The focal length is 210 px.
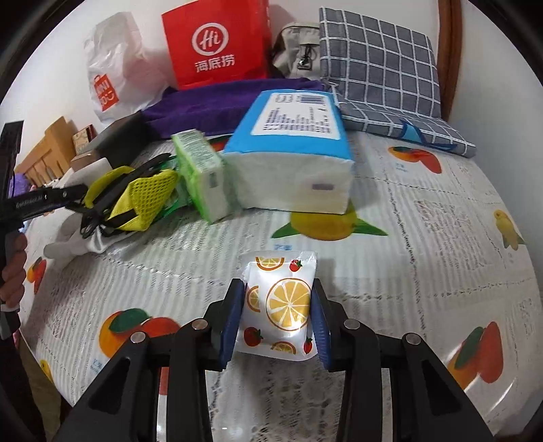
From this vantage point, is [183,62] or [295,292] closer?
[295,292]

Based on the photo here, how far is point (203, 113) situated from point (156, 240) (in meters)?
0.195

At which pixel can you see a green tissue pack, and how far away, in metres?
[200, 177], 0.126 metres

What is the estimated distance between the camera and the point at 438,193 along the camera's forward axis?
0.574ft

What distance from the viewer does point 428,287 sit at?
11.6 cm

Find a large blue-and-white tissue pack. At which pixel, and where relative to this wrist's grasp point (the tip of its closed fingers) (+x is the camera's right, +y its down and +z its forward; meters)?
[295,163], offset (0.011, -0.080, 0.000)

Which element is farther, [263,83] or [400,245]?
[263,83]

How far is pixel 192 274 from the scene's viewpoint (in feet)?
0.445

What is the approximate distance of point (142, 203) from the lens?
0.137 meters

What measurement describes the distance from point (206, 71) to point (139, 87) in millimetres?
168

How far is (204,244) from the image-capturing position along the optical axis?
0.151 meters

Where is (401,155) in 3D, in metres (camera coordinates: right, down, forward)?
(0.157, -0.095, 0.216)

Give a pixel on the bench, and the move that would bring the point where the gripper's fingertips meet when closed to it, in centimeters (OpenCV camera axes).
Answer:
(424, 238), offset (12.1, -3.1, 1.3)

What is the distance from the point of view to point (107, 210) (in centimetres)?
13.1

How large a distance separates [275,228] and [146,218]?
4.01 inches

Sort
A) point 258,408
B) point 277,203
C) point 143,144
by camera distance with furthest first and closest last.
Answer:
point 143,144
point 277,203
point 258,408

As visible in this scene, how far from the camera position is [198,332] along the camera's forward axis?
69 millimetres

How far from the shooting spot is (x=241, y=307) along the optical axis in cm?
10.5

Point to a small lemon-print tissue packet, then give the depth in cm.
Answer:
(279,306), 10.6 cm

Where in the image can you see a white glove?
(71, 245)

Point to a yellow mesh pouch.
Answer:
(142, 197)

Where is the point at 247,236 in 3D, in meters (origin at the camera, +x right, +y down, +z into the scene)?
(-0.021, 0.004, 0.154)

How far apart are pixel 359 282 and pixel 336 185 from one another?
2.64 inches
